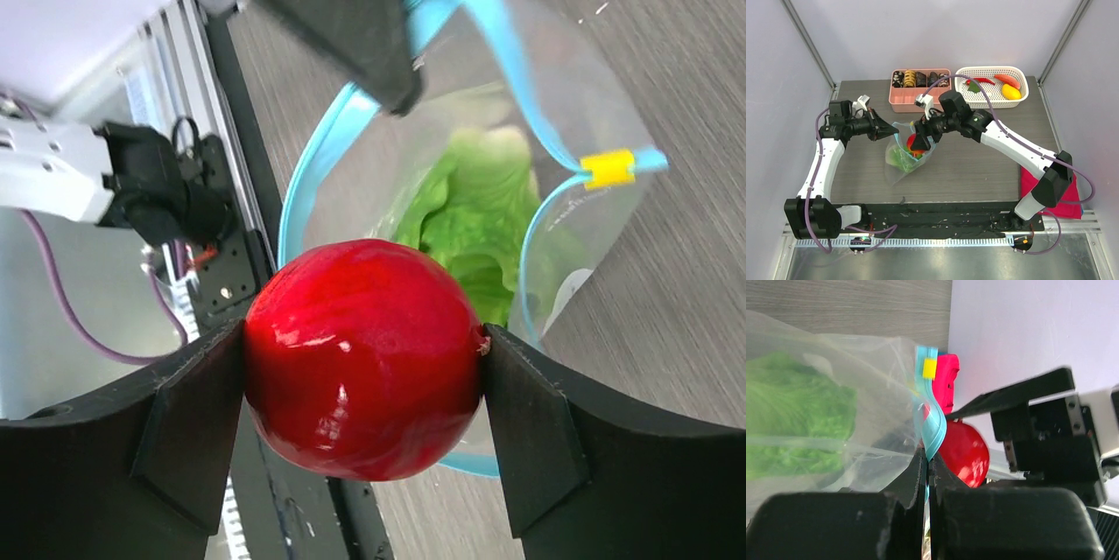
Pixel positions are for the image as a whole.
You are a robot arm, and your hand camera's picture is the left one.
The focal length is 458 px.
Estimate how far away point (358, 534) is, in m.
0.403
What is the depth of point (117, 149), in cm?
37.5
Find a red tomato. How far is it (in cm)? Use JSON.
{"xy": [365, 358], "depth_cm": 11.2}
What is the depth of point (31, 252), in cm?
63.9
